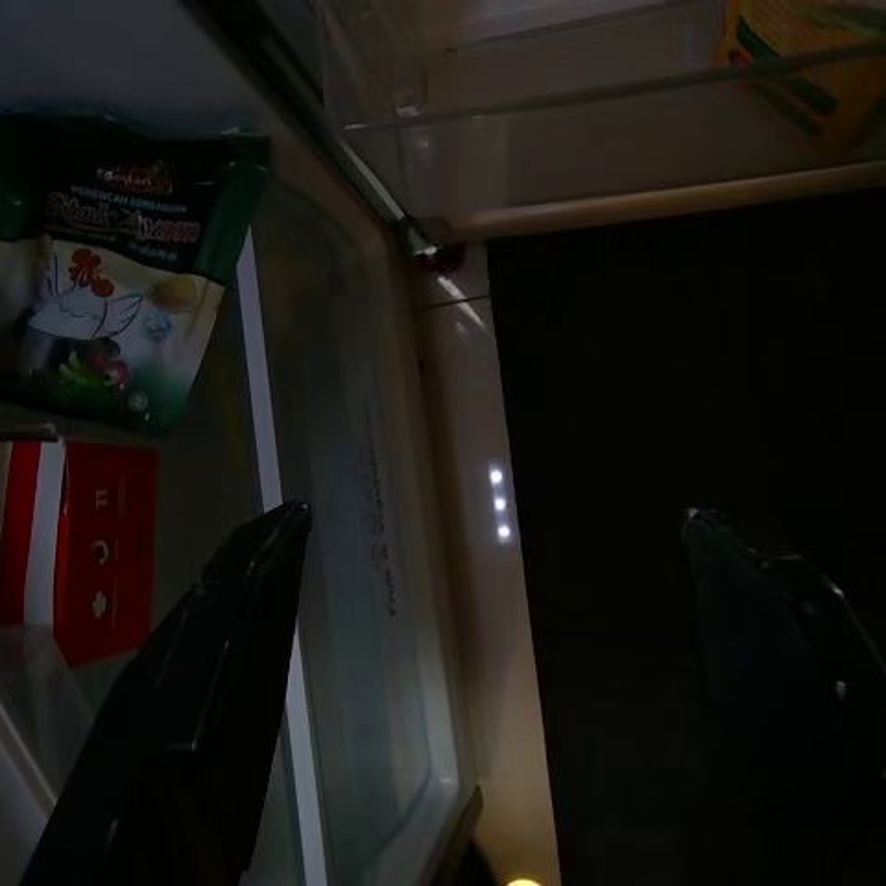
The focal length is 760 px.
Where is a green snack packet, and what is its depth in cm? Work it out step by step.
Pixel: (115, 270)
Edge pixels: (85, 418), (121, 126)
Size in pixels = √((121 − 85)² + (418 − 126)²) = 294 px
Actual size ≈ 15.9 cm
Depth = focal length × actual size / size in pixels = 760 × 15.9 / 294 = 41.1 cm
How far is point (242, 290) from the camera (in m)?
0.42
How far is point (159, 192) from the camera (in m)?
0.41
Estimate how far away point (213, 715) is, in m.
0.07
